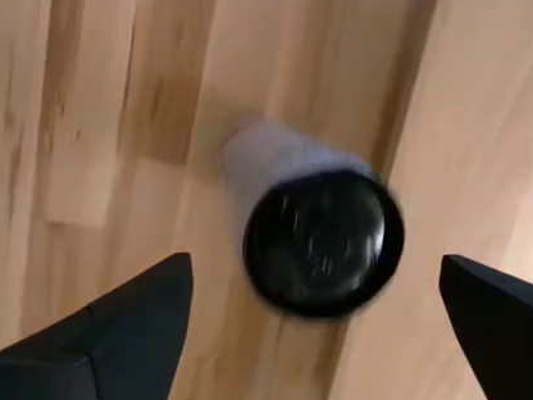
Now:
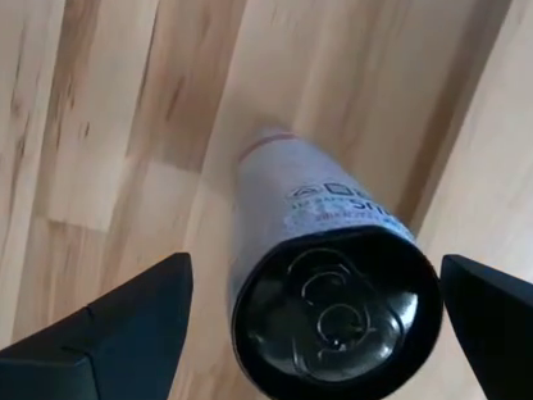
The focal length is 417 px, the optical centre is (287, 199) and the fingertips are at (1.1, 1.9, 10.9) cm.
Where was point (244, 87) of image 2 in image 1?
[218, 85]
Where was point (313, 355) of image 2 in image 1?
[308, 276]
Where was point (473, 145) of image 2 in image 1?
[420, 123]
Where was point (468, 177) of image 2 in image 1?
[418, 151]
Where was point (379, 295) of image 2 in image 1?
[356, 223]
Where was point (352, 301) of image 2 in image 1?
[336, 231]
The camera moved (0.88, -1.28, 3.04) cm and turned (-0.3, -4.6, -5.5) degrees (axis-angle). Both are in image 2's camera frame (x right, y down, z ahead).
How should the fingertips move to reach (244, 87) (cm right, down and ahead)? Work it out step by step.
Match in image 1: (218, 85)
Lens distortion: small
With the camera's turn undone = (218, 85) rotated by (0.3, 4.6, 5.5) degrees = (263, 79)
Parallax in x = 263 − 244 = 19 px
Pixels from centre = 263 − 287 = -24 px
Depth = (focal length × move right − pixels from centre × move ahead) / parallax = (417 × 0.88 − (-24) × 3.04) / 19 = (366.96 − (-72.96)) / 19 = 439.92 / 19 = 23.2 cm
Right of the camera = (x − centre x) × depth / focal length = (244 − 287) × 23.2 / 417 = -2.4 cm
Down from the camera = (y − centre y) × depth / focal length = (87 − 199) × 23.2 / 417 = -6.2 cm
Offset = (right, down, depth) − fingertips = (-2.4, -6.2, 23.2) − (1.1, 1.9, 10.9) = (-3.5, -8.1, 12.3) cm
Would closing now pinch that exact spot? no
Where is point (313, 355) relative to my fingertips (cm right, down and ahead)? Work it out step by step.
Match in image 1: (308, 276)
Lens distortion: small
With the camera's turn undone = (308, 276) rotated by (0.3, 4.6, 5.5) degrees = (334, 278)
Parallax in y = 278 − 355 = -77 px
Pixels from centre = 278 − 199 = 79 px
Depth = (focal length × move down − pixels from centre × move ahead) / parallax = (417 × (-1.28) − 79 × 3.04) / (-77) = (-533.76 − 240.16) / (-77) = -773.92 / (-77) = 10.1 cm
Right of the camera = (x − centre x) × depth / focal length = (313 − 287) × 10.1 / 417 = 0.6 cm
Down from the camera = (y − centre y) × depth / focal length = (355 − 199) × 10.1 / 417 = 3.8 cm
Offset = (right, down, depth) − fingertips = (0.6, 3.8, 10.1) − (1.1, 1.9, 10.9) = (-0.5, 1.9, -0.8) cm
Would closing now pinch that exact spot? maybe
